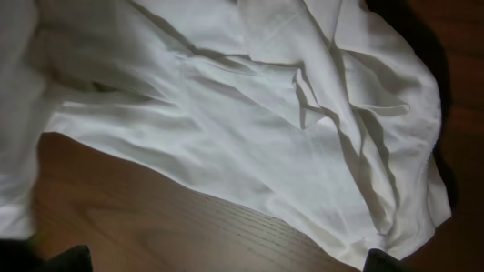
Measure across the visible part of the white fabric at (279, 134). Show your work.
True size ≈ 31.9 cm
Edges: (66, 134), (437, 134)
Size in pixels = 437 - 66 = 371 px
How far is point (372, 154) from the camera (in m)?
0.201
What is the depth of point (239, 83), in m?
0.211
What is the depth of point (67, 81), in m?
0.281
